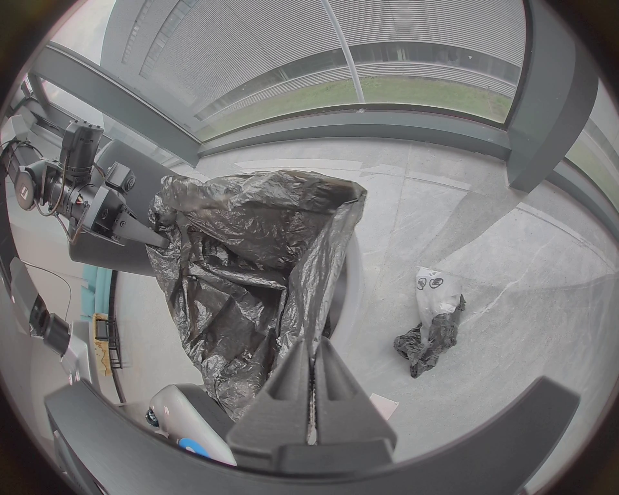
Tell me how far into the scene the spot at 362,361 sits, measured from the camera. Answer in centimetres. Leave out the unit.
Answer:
29.6
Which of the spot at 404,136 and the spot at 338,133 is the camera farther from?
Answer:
spot at 338,133
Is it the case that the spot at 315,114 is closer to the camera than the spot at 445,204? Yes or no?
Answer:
no
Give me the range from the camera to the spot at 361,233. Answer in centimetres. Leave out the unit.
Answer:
36.4
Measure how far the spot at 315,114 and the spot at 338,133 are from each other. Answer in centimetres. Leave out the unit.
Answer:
11.5
